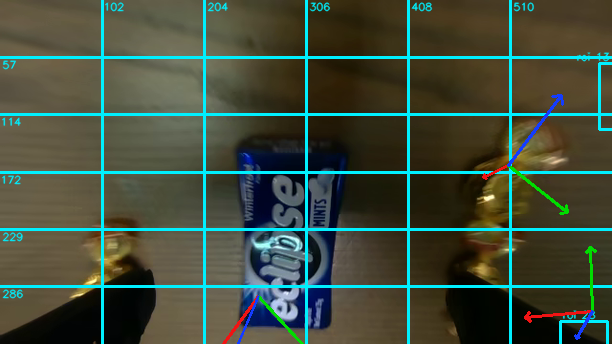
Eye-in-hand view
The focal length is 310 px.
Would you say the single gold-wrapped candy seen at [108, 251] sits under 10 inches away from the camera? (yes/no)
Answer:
yes
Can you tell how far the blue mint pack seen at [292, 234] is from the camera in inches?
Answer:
4 inches
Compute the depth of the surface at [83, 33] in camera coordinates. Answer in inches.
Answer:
5 inches
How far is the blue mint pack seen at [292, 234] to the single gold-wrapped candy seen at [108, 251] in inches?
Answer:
3 inches
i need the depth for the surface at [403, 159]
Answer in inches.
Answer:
5 inches
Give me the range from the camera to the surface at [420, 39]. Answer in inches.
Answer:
5 inches
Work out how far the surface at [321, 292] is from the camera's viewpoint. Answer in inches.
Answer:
5 inches
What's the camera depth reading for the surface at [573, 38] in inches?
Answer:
5 inches
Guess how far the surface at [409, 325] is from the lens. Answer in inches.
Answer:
6 inches
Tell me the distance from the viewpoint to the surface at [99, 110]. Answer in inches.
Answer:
5 inches
